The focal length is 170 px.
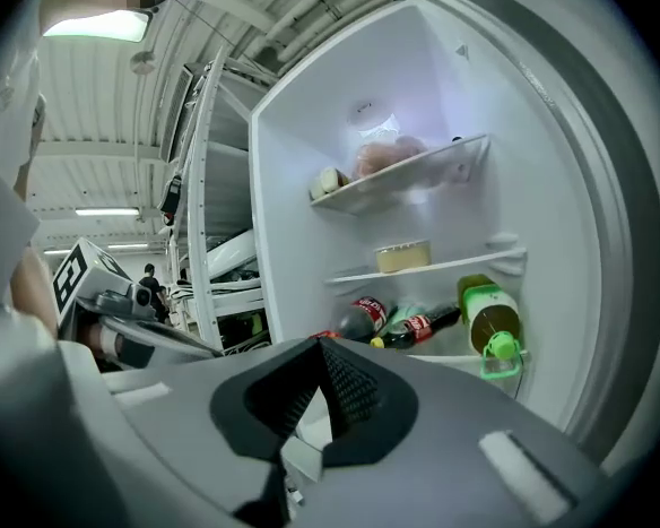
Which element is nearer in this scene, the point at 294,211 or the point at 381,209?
the point at 294,211

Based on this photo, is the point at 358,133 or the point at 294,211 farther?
the point at 358,133

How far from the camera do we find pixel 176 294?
0.437 m

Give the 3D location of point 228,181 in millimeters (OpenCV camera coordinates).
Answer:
(-355, -289, 505)

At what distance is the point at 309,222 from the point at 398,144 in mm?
263

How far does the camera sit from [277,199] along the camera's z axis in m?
0.340

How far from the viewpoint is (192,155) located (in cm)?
27.7

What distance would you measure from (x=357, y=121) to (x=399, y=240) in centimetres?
39.2

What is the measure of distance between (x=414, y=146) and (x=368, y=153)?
9.7cm

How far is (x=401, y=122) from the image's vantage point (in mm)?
386

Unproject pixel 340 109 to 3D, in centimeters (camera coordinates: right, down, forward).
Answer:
(3.1, -38.3, 33.1)

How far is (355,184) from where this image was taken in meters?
0.344

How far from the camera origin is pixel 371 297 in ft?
1.456

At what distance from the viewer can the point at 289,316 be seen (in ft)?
1.069

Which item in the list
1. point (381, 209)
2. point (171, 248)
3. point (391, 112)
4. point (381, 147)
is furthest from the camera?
point (171, 248)

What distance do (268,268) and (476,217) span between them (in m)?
0.578

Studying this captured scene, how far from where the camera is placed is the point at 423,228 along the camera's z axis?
51.3 centimetres

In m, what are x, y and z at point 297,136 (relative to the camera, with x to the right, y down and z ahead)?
(-0.087, -0.354, 0.397)

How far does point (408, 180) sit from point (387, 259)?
216mm

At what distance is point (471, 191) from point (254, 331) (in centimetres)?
107.8

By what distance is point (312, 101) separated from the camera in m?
0.298

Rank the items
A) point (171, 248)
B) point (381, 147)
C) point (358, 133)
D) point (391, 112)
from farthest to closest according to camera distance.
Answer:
point (171, 248) → point (358, 133) → point (391, 112) → point (381, 147)

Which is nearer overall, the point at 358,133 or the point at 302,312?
the point at 302,312
